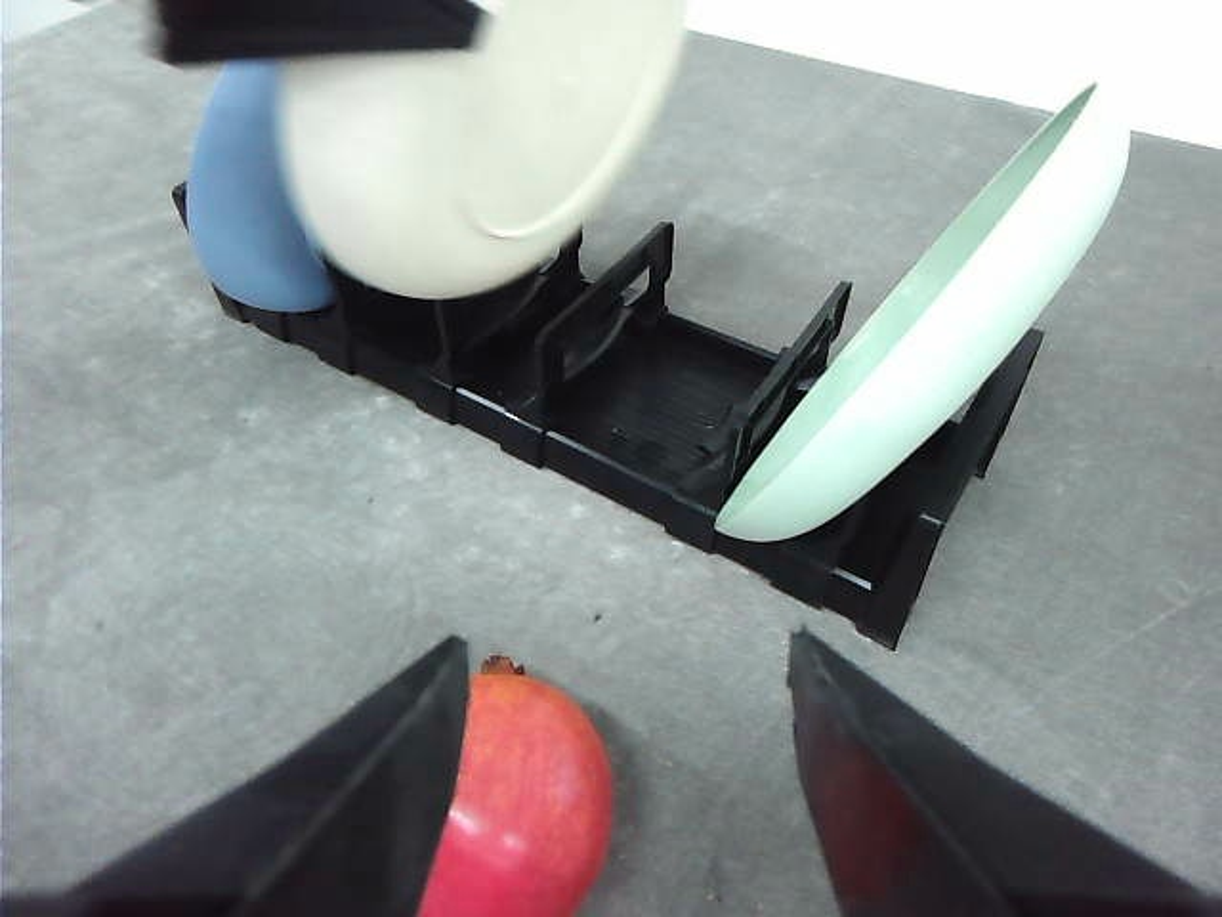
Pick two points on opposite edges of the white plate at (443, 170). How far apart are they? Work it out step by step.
True size ≈ 13.1 cm
Edge pixels: (297, 201), (663, 99)
Size in the image = √((663 − 297)² + (201 − 99)²) = 380 px
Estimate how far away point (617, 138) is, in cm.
30.1
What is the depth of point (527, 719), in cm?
25.3
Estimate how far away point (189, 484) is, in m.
0.41
